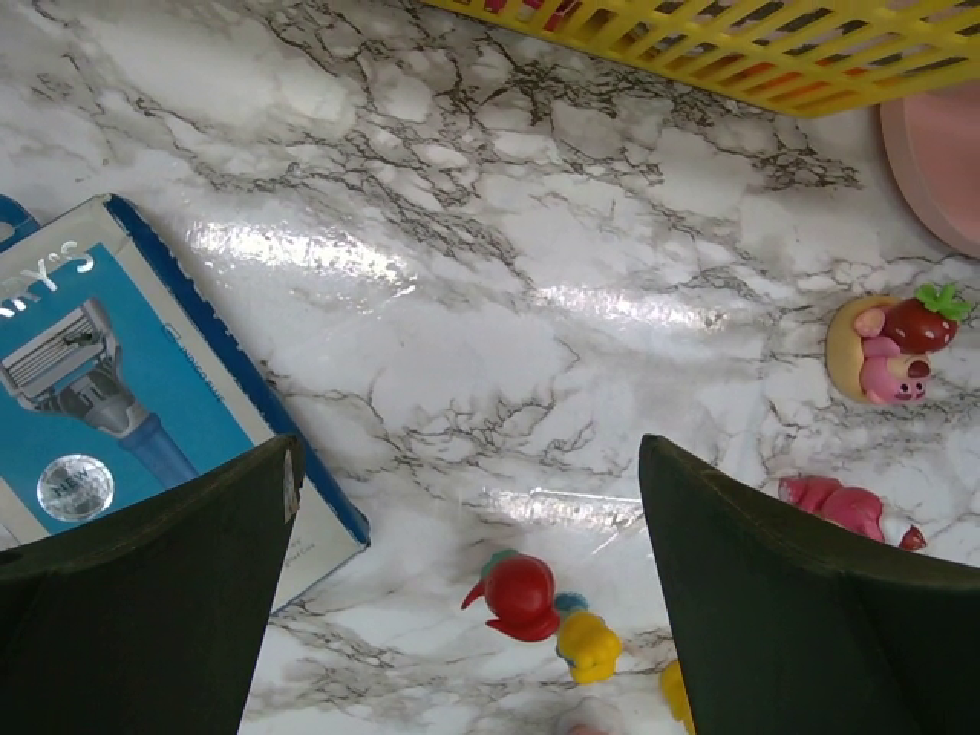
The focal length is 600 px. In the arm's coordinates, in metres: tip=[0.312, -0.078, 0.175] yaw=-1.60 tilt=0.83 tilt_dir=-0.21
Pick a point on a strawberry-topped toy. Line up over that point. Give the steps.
Strawberry-topped toy: at (882, 337)
Where the gripper would land: (421, 392)
Error right in the picture: about 0.241 m
Error up in the picture: about 0.028 m
Picture right, in the arm's axes = (cos(yaw), sin(yaw)) = (cos(-1.60), sin(-1.60)) = (-0.029, -1.000)
Picture up, in the arm's axes = (-sin(yaw), cos(yaw)) = (1.000, -0.029)
Move = error right * picture right + error up * picture up = 0.241 * (-0.029, -1.000) + 0.028 * (1.000, -0.029) = (0.021, -0.242) m
New position = tip + move = (0.312, -0.078) + (0.021, -0.242) = (0.333, -0.320) m
Distance to move = sqrt(0.021^2 + (-0.242)^2) = 0.243 m
Lined up before moving (within 0.02 m)? 0.243 >= 0.02, so no
